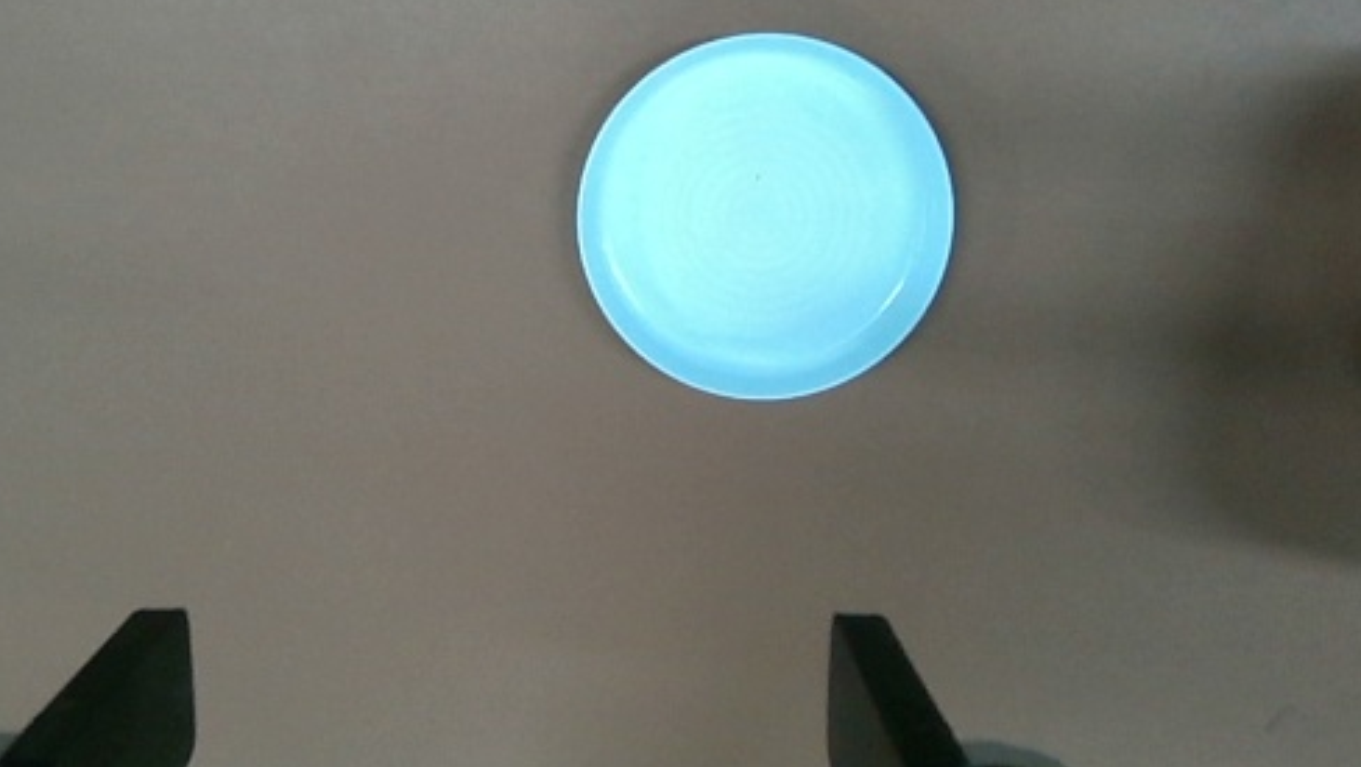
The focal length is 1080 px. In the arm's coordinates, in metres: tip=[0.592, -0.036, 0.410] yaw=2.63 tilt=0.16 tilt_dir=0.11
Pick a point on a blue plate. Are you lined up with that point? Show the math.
Blue plate: at (765, 213)
Going straight down, the gripper lands at: (657, 245)
Offset right in the image ~ 0.056 m
Offset up in the image ~ 0.017 m
Image right, in the arm's axes = (cos(yaw), sin(yaw)) = (cos(2.63), sin(2.63)) = (-0.872, 0.490)
Image up, in the arm's axes = (-sin(yaw), cos(yaw)) = (-0.490, -0.872)
Move = offset right * image right + offset up * image up = 0.056 * (-0.872, 0.490) + 0.017 * (-0.490, -0.872) = (-0.057, 0.013) m
New position = tip + move = (0.592, -0.036) + (-0.057, 0.013) = (0.535, -0.023) m
Distance to move = sqrt((-0.057)**2 + 0.013**2) = 0.058 m
Lined up (within 0.02 m)? 0.058 >= 0.02, so no
